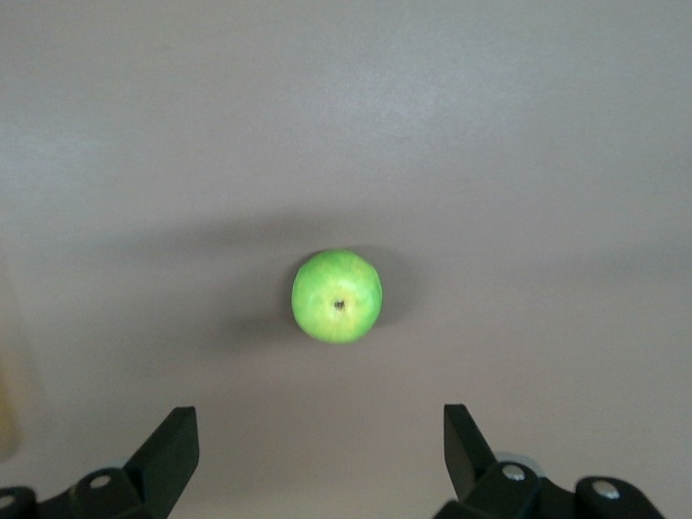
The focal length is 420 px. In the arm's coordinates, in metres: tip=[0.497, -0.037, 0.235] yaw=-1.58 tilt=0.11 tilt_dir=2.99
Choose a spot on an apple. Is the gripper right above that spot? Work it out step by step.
Apple: at (337, 287)
Spot straight below the gripper: (336, 285)
Error right in the picture ~ 0.001 m
Error up in the picture ~ -0.001 m
Picture right, in the arm's axes = (cos(yaw), sin(yaw)) = (cos(-1.58), sin(-1.58)) = (-0.009, -1.000)
Picture up, in the arm's axes = (-sin(yaw), cos(yaw)) = (1.000, -0.009)
Move = error right * picture right + error up * picture up = 0.001 * (-0.009, -1.000) + (-0.001) * (1.000, -0.009) = (-0.001, -0.001) m
Target = tip + move = (0.497, -0.037) + (-0.001, -0.001) = (0.496, -0.038) m
Length of the move = sqrt((-0.001)**2 + (-0.001)**2) = 0.001 m
Lined up (within 0.02 m)? 0.001 < 0.02, so yes
